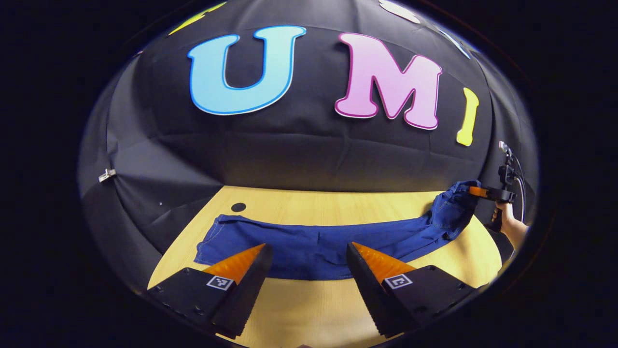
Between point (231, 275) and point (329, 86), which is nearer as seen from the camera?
point (231, 275)

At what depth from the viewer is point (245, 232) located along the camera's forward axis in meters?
0.365

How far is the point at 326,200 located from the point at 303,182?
0.357 ft

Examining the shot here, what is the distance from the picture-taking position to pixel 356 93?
1.060ft

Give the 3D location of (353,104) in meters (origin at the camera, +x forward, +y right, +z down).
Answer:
(0.344, 0.114, -0.210)

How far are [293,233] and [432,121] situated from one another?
1.866 ft

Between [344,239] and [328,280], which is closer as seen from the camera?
[328,280]

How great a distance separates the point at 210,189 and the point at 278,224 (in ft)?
1.214

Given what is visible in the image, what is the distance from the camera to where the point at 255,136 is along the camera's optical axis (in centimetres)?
41.0

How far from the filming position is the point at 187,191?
503 millimetres

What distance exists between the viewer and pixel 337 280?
0.269 meters

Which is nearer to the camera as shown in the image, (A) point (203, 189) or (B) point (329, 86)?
(B) point (329, 86)

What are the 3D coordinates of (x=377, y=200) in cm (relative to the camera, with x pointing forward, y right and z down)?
(55.3, 26.7, 10.5)

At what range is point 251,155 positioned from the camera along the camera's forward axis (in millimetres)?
462

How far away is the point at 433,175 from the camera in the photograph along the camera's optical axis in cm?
50.7

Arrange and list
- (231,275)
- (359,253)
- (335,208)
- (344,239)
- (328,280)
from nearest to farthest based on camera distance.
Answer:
(231,275) → (359,253) → (328,280) → (344,239) → (335,208)

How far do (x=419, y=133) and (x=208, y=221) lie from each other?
75.1 cm

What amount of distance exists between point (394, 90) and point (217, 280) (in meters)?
0.501

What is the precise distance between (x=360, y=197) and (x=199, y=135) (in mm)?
631

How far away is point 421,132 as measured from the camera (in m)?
0.380

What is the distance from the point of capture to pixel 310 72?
0.966 feet

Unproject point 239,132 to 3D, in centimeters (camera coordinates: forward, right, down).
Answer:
(39.8, -19.9, -14.5)

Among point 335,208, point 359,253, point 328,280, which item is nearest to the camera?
point 359,253
